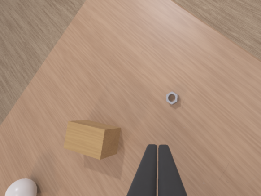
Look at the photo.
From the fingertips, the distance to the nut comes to 101 mm.
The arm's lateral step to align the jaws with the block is 76 mm to the left.
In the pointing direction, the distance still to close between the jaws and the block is 88 mm.
